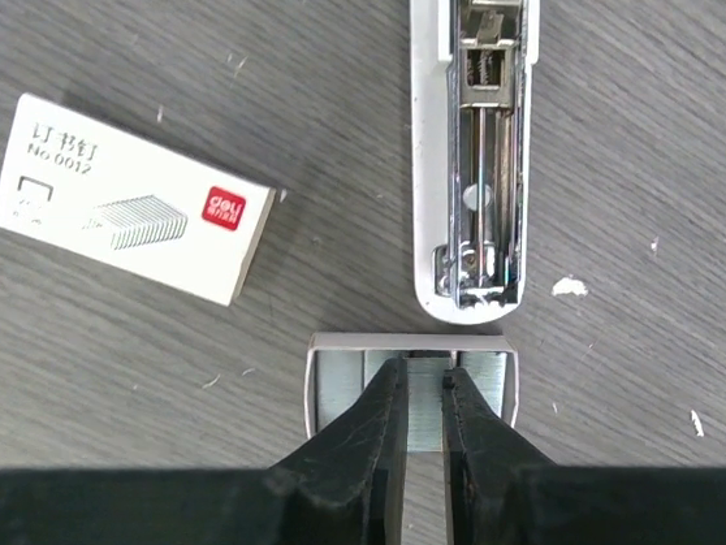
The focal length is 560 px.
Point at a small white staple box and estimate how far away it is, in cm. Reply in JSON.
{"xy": [102, 194], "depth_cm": 12.6}
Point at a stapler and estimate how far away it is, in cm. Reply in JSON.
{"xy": [472, 35], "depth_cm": 11.6}
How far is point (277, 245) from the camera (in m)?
0.149
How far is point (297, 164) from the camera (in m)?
0.145
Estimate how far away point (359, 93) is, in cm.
14.2
